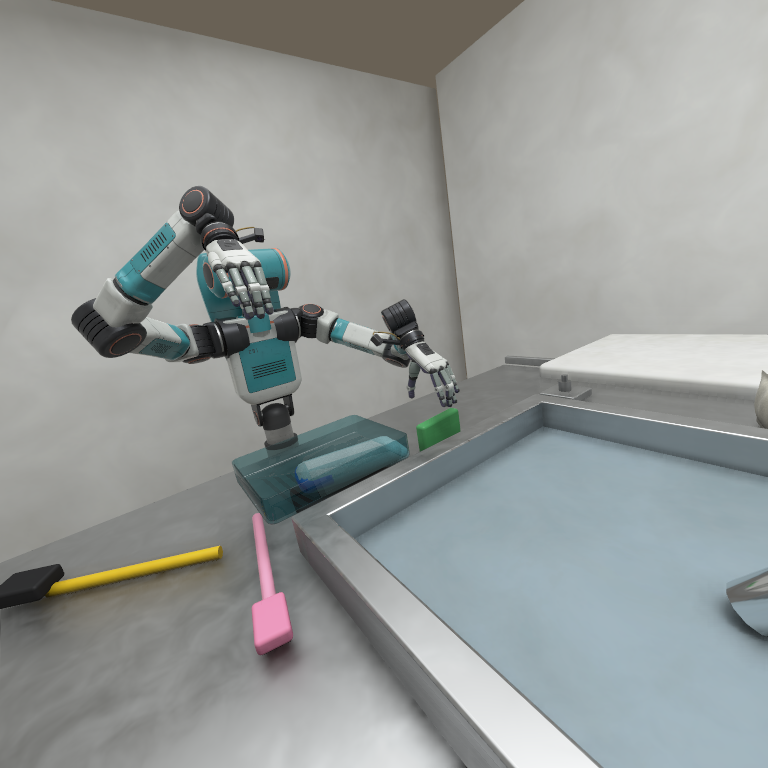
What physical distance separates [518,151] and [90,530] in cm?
268.4

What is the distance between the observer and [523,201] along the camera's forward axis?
224.5cm

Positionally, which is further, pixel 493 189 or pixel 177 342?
pixel 493 189

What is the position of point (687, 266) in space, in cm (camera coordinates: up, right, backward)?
(55.9, 144.4, -169.6)

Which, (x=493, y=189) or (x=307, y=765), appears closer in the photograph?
(x=307, y=765)

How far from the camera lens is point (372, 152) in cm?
243.0

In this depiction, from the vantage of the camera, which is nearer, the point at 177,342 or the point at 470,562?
the point at 470,562

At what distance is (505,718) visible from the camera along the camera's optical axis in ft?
0.926

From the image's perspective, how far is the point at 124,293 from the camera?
0.673m

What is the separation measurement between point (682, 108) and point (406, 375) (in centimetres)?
204.5

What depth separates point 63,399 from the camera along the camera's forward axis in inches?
65.36

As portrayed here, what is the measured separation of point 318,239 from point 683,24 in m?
1.939

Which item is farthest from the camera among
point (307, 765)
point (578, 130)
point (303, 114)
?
point (303, 114)

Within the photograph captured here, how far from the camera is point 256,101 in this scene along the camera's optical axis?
1.982 m

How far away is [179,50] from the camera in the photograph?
175.8cm

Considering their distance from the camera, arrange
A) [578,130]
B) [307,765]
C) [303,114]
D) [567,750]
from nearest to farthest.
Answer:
[567,750] → [307,765] → [578,130] → [303,114]

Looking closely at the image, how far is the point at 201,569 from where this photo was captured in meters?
0.622

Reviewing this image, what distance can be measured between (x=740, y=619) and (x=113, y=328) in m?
1.041

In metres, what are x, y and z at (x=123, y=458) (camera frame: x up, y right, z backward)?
(-0.380, -1.330, -1.820)

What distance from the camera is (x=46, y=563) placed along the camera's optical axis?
0.715m

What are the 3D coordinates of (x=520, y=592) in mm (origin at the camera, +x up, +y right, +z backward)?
(-274, 180, -469)

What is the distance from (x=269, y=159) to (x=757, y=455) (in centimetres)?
240.6

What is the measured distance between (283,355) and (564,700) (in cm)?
108.8
